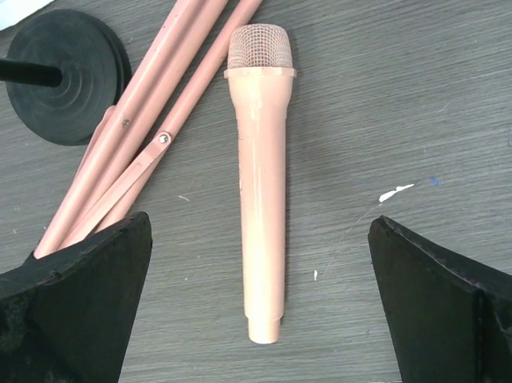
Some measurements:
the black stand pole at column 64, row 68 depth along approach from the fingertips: 17.9 centimeters
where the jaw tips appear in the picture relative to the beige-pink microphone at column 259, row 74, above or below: below
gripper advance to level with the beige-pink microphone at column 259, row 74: 12.6 centimeters
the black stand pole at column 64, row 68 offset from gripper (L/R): 15.8 centimeters to the left
